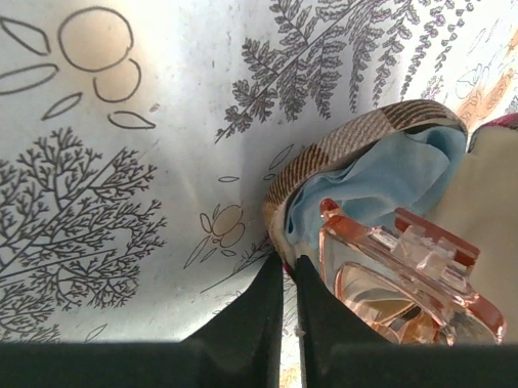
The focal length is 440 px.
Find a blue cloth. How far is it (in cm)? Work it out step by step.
Location: (398, 177)
Edge pixels: (287, 219), (462, 154)
Span in pixels = √((462 − 287)² + (219 − 154)²) = 187 px
Real span ≈ 5.8 cm
Depth = focal length × real span ÷ span in pixels = 440 × 5.8 ÷ 187 = 13.6 cm
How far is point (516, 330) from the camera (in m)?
0.136
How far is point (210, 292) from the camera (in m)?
0.130
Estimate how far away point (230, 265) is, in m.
0.130
